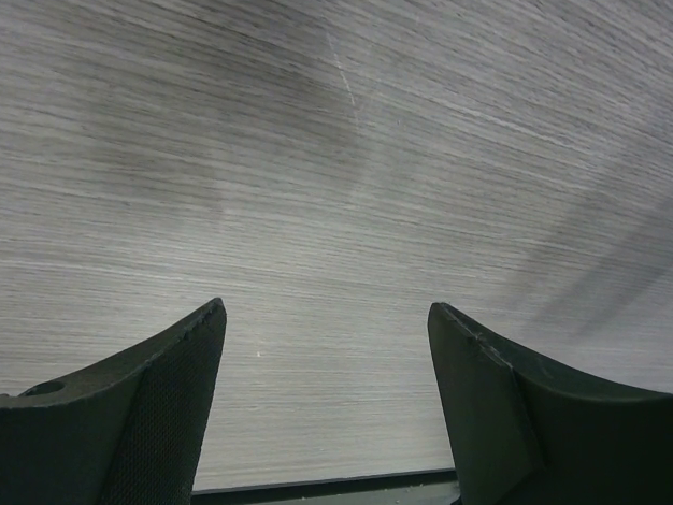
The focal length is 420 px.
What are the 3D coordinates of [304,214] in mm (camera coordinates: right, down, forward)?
(-13, -16, 177)

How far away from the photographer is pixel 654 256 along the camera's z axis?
0.858 feet

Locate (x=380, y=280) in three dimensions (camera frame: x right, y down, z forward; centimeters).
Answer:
(2.2, 1.5, 21.5)

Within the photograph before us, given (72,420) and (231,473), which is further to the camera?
(231,473)

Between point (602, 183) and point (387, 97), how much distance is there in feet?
0.420

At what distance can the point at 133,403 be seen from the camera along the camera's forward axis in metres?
0.079

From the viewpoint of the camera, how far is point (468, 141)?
172mm

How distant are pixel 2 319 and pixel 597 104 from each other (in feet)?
0.871

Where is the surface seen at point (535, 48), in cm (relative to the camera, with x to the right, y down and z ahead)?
(7.3, -7.4, 15.2)

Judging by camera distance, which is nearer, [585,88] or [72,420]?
[72,420]

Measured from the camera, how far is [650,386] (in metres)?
0.416

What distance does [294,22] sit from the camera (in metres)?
0.129

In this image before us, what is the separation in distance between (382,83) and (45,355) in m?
0.192

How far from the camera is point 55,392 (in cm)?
6.8

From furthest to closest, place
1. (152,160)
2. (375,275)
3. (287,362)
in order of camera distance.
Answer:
1. (287,362)
2. (375,275)
3. (152,160)

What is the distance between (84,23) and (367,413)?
0.280 m

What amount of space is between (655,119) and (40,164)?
0.249 metres

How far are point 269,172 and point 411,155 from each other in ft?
0.187

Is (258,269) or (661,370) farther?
(661,370)

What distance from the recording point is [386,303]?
9.00 inches

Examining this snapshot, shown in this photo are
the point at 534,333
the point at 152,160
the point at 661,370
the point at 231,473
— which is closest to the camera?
the point at 152,160

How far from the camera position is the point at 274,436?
29.8cm

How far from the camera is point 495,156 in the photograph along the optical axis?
7.10 inches
